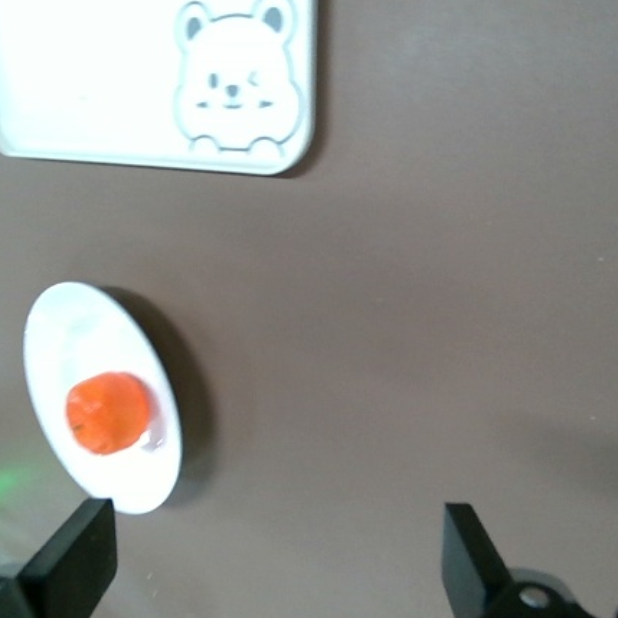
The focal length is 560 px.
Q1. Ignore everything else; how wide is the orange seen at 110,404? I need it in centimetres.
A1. Roughly 7.1 centimetres.

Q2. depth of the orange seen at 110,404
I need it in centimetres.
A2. Close to 47.5 centimetres.

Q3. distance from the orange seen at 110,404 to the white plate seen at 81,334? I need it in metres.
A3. About 0.096 metres.

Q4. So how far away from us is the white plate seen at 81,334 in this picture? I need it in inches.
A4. Looks like 21.0 inches.

